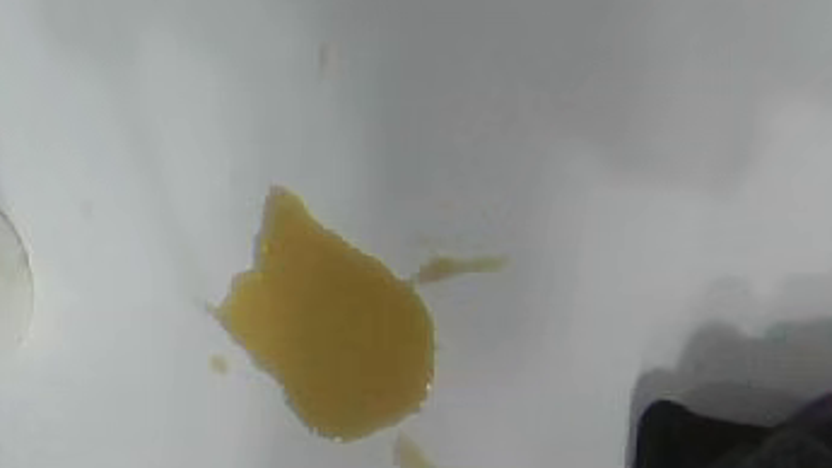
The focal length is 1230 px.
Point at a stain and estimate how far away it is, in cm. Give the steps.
Pixel: (319, 312)
Endpoints: (249, 271), (420, 401)
Apparent size = √((420 - 249)² + (401 - 271)²) = 215 px
Actual size ≈ 5.1 cm
Distance from the camera = focal length · actual size / apparent size = 1230 · 5.1 / 215 = 29.2 cm
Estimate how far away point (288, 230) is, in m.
0.288
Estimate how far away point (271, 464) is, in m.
0.305
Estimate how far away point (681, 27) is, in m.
0.235
